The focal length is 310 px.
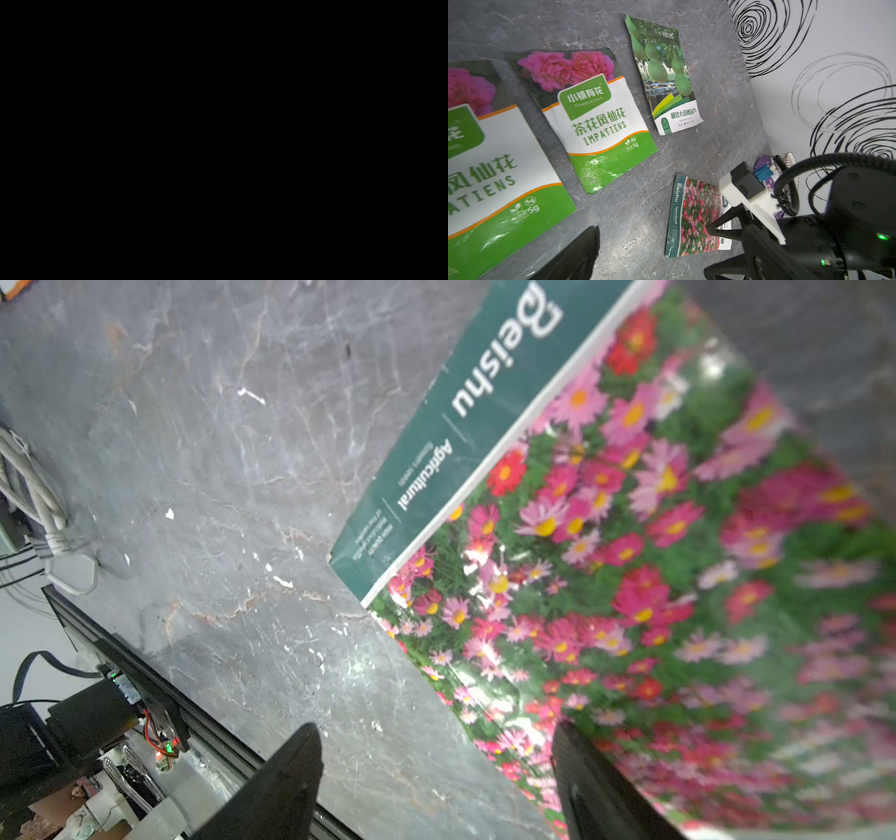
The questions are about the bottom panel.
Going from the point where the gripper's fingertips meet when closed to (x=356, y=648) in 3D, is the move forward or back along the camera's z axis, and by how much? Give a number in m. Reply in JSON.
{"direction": "forward", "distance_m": 0.042}

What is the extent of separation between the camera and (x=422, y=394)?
83mm

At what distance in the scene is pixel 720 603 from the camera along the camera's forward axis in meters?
0.062

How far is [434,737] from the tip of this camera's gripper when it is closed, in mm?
41

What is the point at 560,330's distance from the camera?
0.061 m

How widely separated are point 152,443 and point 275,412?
0.109 meters

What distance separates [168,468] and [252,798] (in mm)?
172

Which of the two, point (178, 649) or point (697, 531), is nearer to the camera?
point (697, 531)

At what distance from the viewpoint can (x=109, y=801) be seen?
0.965m

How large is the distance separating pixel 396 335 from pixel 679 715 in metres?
0.113

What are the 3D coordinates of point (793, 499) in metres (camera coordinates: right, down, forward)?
(0.059, -0.009, 0.052)

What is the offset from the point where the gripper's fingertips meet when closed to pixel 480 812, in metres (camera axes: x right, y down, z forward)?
(0.017, 0.050, 0.038)

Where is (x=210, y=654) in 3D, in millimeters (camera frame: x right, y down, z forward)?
(-169, 66, 231)

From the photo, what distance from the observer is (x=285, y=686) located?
7.28 inches

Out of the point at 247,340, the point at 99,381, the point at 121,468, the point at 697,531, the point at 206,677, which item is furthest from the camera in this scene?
the point at 206,677

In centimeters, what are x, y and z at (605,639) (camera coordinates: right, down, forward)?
(4.1, 1.9, 7.7)

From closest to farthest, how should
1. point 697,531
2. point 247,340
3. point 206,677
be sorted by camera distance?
point 697,531
point 247,340
point 206,677

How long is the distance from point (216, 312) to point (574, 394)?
126mm

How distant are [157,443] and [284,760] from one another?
173mm

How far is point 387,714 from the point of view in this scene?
0.469 feet

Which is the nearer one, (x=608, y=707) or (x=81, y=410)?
(x=608, y=707)

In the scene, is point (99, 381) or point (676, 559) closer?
point (676, 559)

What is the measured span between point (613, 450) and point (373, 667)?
0.117 m

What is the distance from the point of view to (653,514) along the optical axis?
0.063 metres

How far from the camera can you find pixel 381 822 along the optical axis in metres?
0.183

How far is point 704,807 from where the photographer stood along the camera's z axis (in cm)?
8.1

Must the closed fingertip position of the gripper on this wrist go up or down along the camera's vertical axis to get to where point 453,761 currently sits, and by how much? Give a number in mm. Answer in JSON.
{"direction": "down", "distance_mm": 28}
